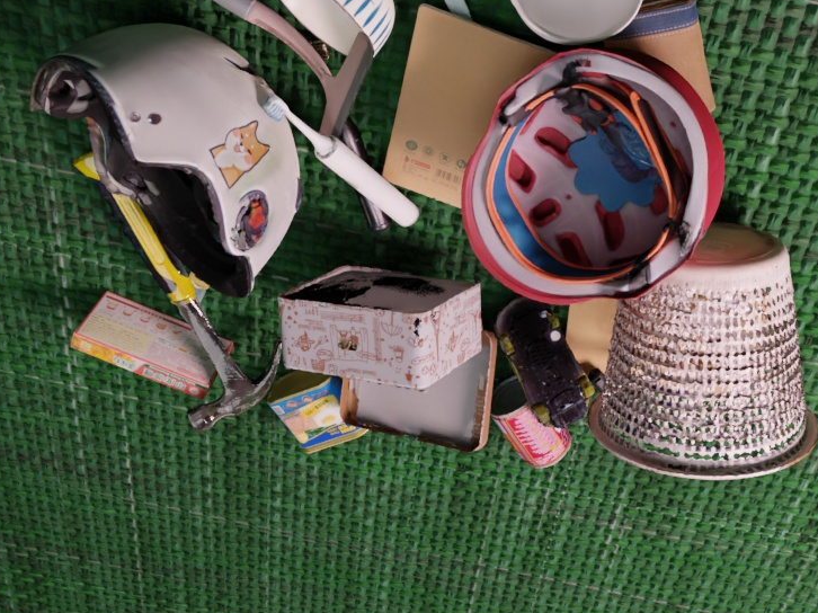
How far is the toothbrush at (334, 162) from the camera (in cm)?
98.0
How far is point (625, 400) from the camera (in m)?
1.16
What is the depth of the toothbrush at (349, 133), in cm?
101.8
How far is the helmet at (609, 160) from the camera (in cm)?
90.6
